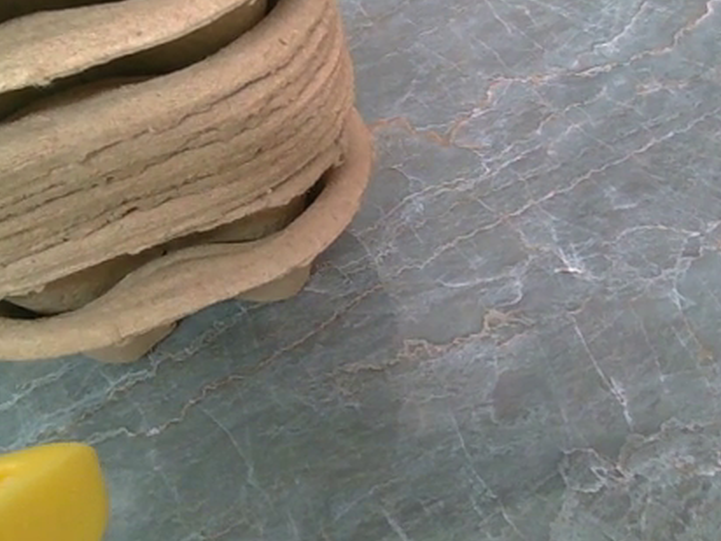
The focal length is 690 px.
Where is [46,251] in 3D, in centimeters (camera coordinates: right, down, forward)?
(-5.3, -0.4, 12.2)

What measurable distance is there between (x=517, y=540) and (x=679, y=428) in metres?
0.05

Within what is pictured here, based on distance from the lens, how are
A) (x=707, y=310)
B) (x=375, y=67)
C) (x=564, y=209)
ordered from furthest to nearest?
(x=375, y=67)
(x=564, y=209)
(x=707, y=310)

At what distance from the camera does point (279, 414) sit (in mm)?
176

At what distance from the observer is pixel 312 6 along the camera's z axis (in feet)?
0.39

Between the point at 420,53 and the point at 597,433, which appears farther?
the point at 420,53

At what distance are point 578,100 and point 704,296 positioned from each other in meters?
0.08

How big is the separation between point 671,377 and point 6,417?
0.550 ft

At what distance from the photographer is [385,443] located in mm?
168

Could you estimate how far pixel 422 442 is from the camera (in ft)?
0.55

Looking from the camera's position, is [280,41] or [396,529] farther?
[396,529]

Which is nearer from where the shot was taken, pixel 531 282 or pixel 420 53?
pixel 531 282

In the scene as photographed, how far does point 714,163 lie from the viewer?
205 mm

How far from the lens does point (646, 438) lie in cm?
16.0

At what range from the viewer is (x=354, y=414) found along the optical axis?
6.83 inches

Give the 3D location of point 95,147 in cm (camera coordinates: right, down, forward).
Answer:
(-4.1, -1.9, 11.0)

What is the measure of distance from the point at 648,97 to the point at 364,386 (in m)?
0.14

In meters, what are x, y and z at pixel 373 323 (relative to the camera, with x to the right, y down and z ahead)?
(0.004, 0.014, 0.188)

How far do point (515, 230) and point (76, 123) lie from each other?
12.9 centimetres

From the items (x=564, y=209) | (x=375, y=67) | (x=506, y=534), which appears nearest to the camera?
(x=506, y=534)

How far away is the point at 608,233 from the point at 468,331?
0.174 ft

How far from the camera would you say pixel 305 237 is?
0.480ft

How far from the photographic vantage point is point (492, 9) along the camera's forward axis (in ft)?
0.86
